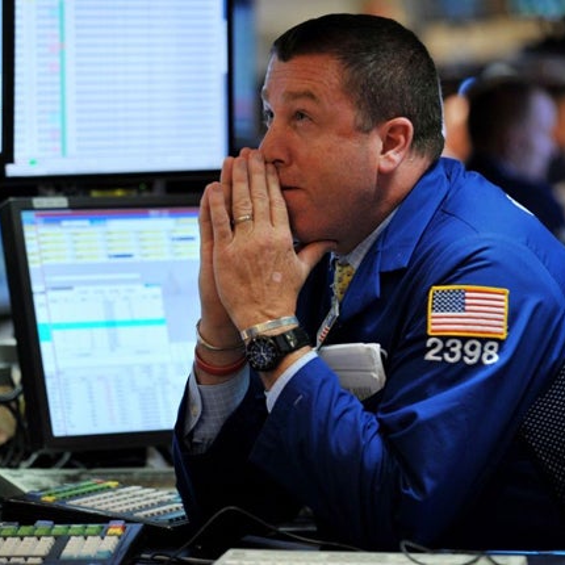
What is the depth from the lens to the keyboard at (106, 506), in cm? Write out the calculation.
Opposite edges: (7, 500), (186, 522)
Actual span across the view: about 30.0 cm
Span in pixels = sqrt((186 - 7)^2 + (522 - 500)^2) = 180 px
Focal length: about 1450 px
Distance from the camera = focal length * actual span / span in pixels = 1450 * 30.0 / 180 = 241.7 cm
